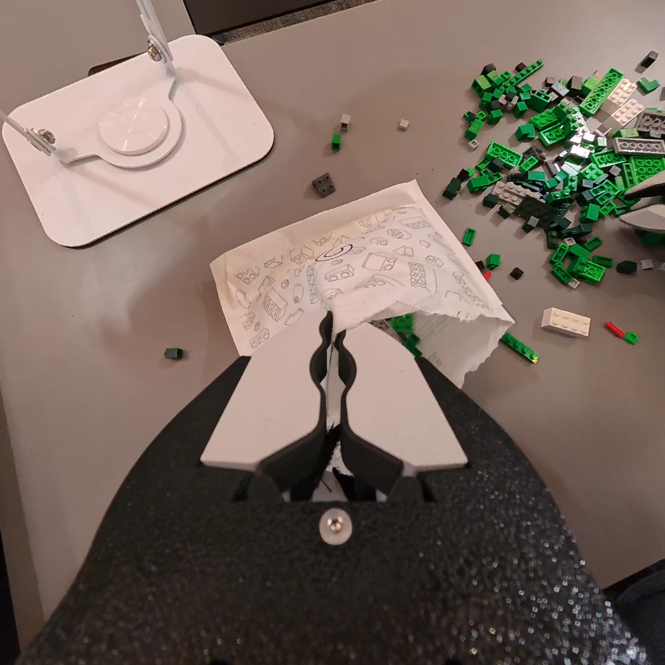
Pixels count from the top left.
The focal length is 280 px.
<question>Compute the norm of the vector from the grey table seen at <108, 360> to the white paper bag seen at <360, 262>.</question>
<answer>8.8 in.</answer>
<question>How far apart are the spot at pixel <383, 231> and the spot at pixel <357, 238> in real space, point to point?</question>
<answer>0.9 in.</answer>
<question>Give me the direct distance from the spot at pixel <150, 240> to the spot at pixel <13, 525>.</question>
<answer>9.6 in.</answer>
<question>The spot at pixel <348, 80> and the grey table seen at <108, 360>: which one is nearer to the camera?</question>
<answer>The grey table seen at <108, 360>.</answer>
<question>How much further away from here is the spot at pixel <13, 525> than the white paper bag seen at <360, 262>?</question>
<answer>1.6 in.</answer>
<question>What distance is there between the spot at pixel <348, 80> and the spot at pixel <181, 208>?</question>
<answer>8.5 in.</answer>
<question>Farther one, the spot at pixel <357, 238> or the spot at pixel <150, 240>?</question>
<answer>The spot at pixel <150, 240>.</answer>
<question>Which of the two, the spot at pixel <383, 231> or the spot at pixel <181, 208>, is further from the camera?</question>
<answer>The spot at pixel <181, 208>.</answer>
